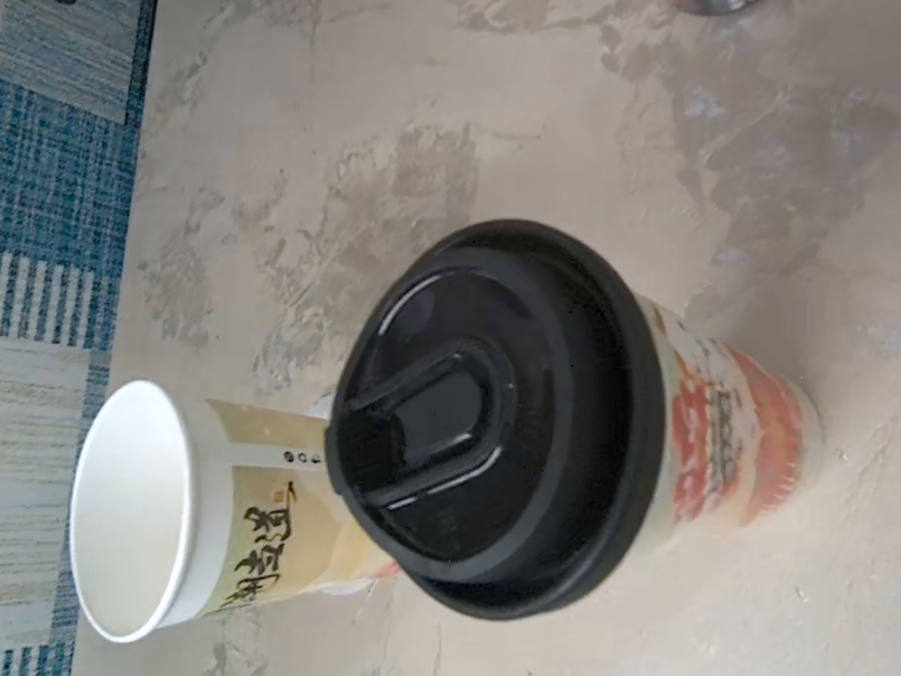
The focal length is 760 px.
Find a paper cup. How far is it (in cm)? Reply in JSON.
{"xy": [208, 514], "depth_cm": 26.2}
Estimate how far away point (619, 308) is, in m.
0.163
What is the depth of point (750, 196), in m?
0.336
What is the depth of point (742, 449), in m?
0.218
